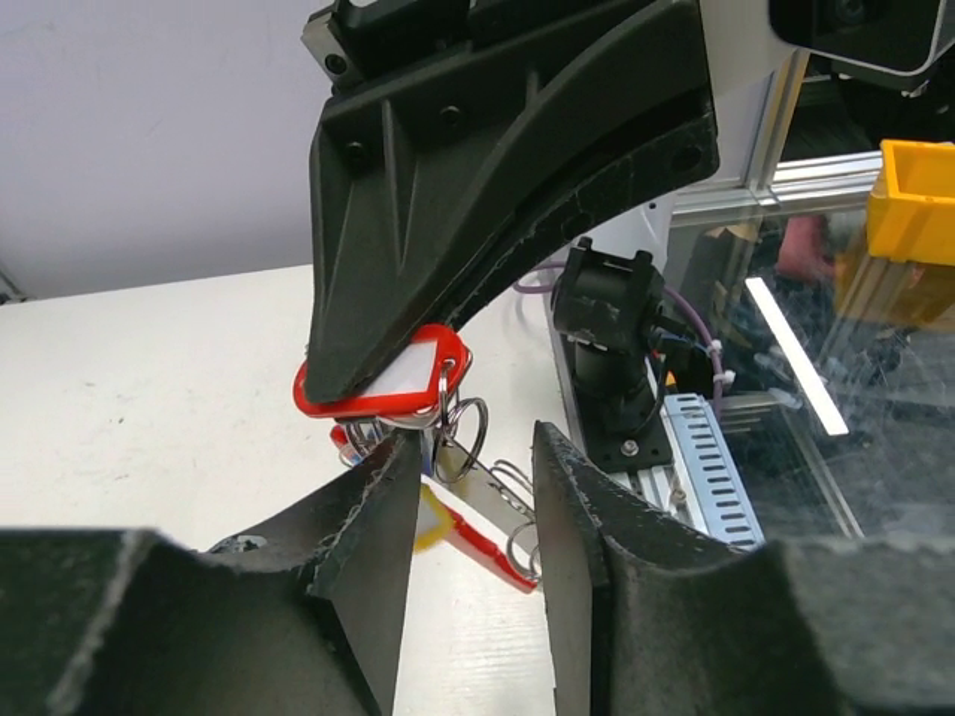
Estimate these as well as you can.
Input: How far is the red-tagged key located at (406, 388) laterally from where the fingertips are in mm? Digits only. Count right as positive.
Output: -16
